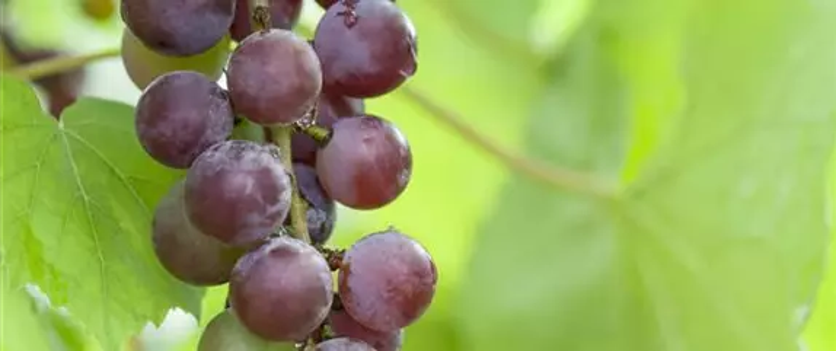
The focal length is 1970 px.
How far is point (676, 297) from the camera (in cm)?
40.2
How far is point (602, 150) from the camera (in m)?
0.499
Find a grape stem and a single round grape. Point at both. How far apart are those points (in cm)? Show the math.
Grape stem: at (514, 159), depth ~ 43.3 cm
Single round grape: at (163, 64), depth ~ 33.3 cm
Offset across the image ~ 6.6 cm
Depth offset = 43.3 - 33.3 = 10.0 cm
Total distance = sqrt(offset across the image**2 + depth offset**2) = sqrt(6.6**2 + 10.0**2) = 12.0 cm
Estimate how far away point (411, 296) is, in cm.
29.5
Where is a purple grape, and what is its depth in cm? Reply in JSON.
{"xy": [238, 191], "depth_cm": 29.1}
